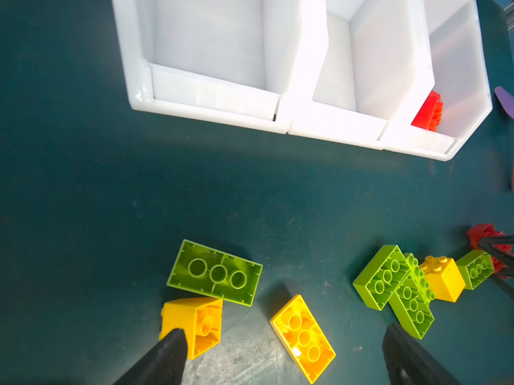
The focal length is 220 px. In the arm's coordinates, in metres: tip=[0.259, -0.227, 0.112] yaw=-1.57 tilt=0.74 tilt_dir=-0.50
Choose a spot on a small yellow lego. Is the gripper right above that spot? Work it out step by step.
Small yellow lego: pixel (294, 323)
Where the gripper would land: (236, 299)
Gap right in the picture ≈ 0.050 m
Gap up in the picture ≈ -0.023 m
Picture right, in the arm's axes = (cos(yaw), sin(yaw)) = (cos(-1.57), sin(-1.57)) = (0.001, -1.000)
Picture up, in the arm's axes = (-sin(yaw), cos(yaw)) = (1.000, 0.001)
Move = gap right · picture right + gap up · picture up = 0.050 · (0.001, -1.000) + (-0.023) · (1.000, 0.001) = (-0.023, -0.050) m
New position = tip + move = (0.259, -0.227) + (-0.023, -0.050) = (0.236, -0.277) m
Distance to move = √((-0.023)² + (-0.050)²) = 0.055 m
Lined up (within 0.02 m)? 0.055 ≥ 0.02, so no
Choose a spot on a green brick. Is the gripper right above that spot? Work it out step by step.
Green brick: pixel (210, 272)
Where the gripper would land: (236, 299)
Gap right in the picture ≈ -0.021 m
Gap up in the picture ≈ 0.020 m
Picture right, in the arm's axes = (cos(yaw), sin(yaw)) = (cos(-1.57), sin(-1.57)) = (0.001, -1.000)
Picture up, in the arm's axes = (-sin(yaw), cos(yaw)) = (1.000, 0.001)
Move = gap right · picture right + gap up · picture up = -0.021 · (0.001, -1.000) + 0.020 · (1.000, 0.001) = (0.020, 0.021) m
New position = tip + move = (0.259, -0.227) + (0.020, 0.021) = (0.279, -0.206) m
Distance to move = √(0.020² + 0.021²) = 0.029 m
Lined up (within 0.02 m)? 0.029 ≥ 0.02, so no
